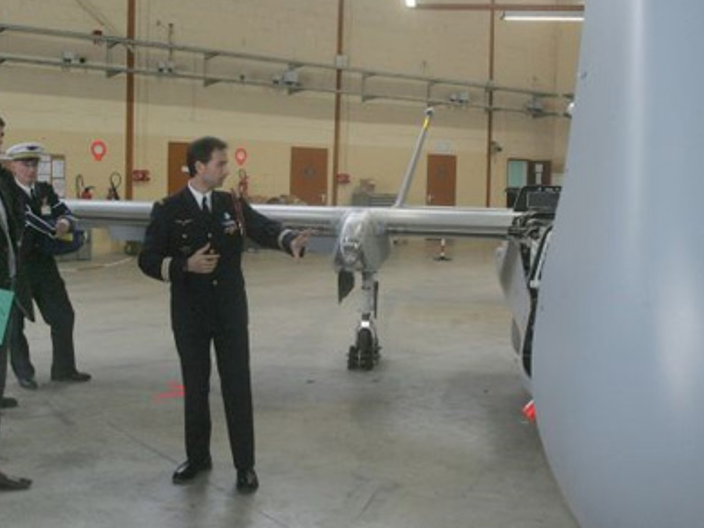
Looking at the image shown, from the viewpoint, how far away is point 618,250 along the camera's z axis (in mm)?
1816

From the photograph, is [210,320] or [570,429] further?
[210,320]

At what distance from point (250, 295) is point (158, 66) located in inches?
215

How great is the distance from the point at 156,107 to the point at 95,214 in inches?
322

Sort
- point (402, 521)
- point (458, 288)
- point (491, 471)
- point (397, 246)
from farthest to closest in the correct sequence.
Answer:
point (397, 246)
point (458, 288)
point (491, 471)
point (402, 521)

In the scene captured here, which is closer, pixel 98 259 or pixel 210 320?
pixel 210 320

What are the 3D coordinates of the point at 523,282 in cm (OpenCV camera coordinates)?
(93, 10, 442)

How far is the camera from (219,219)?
4001 millimetres

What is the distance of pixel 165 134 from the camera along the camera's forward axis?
14.2m

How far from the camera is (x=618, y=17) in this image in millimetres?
1923

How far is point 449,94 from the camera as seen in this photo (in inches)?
741

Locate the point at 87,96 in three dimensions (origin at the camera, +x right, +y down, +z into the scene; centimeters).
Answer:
(-437, -277, 1325)

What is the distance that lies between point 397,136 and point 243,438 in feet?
47.2

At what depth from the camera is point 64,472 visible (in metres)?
4.29

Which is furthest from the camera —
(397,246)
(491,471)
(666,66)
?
(397,246)

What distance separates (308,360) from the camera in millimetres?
7019

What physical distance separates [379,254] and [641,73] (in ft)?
13.5

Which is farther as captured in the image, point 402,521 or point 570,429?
point 402,521

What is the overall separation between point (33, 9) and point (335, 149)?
652 cm

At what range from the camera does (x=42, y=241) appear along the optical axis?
5481mm

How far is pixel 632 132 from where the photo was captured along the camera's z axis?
182 cm

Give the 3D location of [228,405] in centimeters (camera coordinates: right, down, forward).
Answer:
(-60, 69, 398)

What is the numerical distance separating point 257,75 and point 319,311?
23.8 ft
